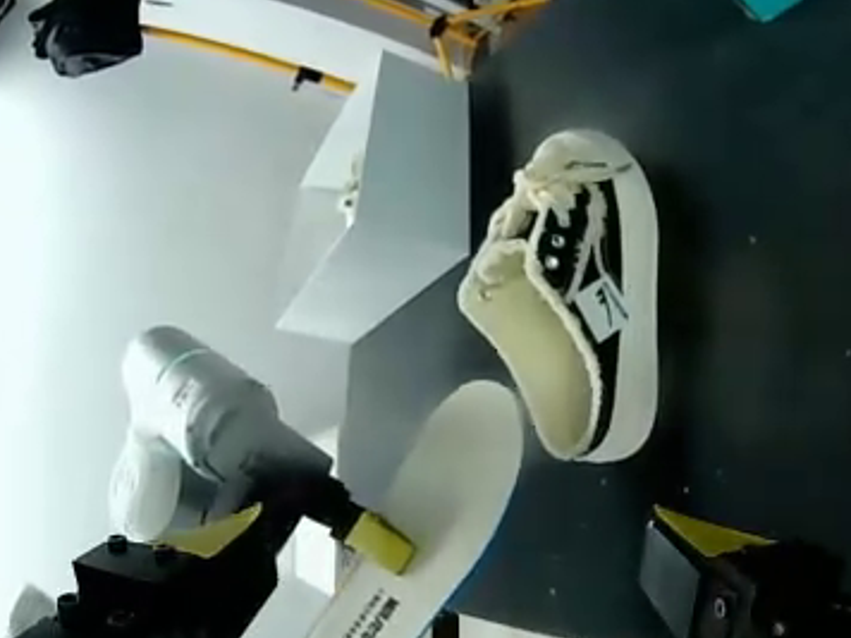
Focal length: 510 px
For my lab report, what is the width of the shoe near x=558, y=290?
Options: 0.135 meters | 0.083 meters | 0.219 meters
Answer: 0.135 meters
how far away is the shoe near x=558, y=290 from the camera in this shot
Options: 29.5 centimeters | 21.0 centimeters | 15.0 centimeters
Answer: 29.5 centimeters
